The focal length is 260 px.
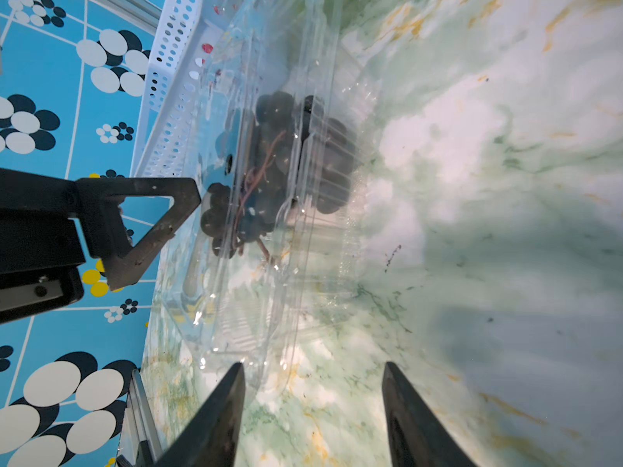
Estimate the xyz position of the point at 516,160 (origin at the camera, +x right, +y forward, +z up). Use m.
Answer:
(0.076, 0.099, 0.026)

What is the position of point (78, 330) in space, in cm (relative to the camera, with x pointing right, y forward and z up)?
(-46.4, 51.0, -17.9)

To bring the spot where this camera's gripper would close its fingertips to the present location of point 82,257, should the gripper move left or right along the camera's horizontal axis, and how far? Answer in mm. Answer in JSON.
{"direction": "left", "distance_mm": 138}

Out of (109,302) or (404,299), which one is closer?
(404,299)

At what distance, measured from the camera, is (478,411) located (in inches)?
3.78

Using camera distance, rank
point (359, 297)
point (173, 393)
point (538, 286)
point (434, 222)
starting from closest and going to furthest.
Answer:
point (538, 286) → point (434, 222) → point (359, 297) → point (173, 393)

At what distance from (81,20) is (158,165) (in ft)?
1.379

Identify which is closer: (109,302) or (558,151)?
(558,151)

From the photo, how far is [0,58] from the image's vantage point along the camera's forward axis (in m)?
0.424

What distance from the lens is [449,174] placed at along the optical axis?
116mm

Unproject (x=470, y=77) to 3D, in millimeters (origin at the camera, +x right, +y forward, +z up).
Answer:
(70, 115, 64)

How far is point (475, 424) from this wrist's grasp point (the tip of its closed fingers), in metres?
0.062

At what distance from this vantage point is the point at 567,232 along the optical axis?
86mm

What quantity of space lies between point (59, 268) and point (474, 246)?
0.214 metres

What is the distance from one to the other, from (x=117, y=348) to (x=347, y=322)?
0.623 m

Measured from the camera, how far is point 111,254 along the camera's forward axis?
156 mm

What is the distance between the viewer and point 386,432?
71 millimetres

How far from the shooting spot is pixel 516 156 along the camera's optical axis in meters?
0.099

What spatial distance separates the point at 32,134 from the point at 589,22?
710 millimetres

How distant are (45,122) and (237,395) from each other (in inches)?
25.38

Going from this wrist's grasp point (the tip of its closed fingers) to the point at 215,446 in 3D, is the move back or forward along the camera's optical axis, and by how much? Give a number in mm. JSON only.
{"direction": "back", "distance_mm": 23}

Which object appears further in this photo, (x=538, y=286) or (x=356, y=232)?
(x=356, y=232)

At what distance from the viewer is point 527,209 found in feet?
0.309

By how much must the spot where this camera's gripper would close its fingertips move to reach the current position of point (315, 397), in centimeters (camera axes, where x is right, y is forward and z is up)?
(0.4, 5.7, -4.0)

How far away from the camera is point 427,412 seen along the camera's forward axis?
6.7 centimetres

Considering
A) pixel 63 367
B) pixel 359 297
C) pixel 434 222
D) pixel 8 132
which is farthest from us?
pixel 63 367

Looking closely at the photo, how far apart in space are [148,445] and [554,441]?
50.6cm
